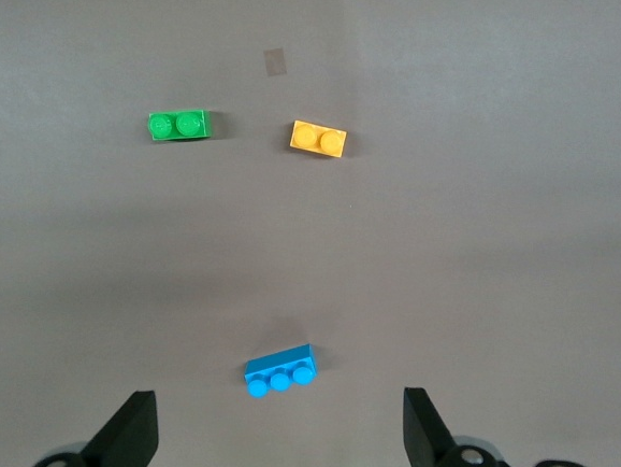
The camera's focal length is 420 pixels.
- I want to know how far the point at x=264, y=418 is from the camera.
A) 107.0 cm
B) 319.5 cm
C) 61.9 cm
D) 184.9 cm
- C) 61.9 cm
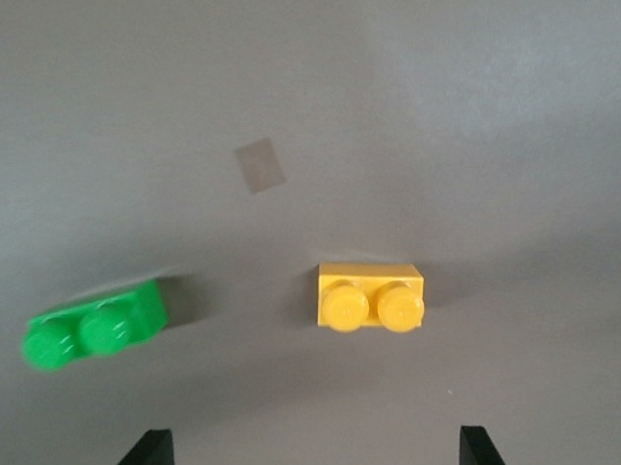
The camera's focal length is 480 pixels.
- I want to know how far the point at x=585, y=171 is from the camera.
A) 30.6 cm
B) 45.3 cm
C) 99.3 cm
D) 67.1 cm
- A) 30.6 cm
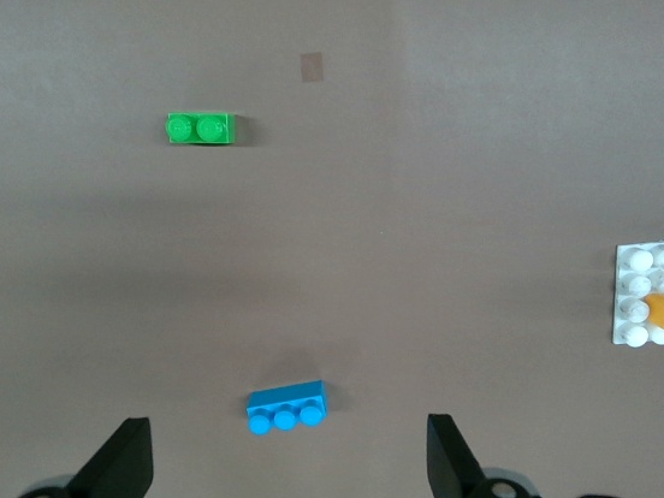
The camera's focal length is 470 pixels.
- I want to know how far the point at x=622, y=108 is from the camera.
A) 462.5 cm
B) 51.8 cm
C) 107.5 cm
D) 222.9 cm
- B) 51.8 cm
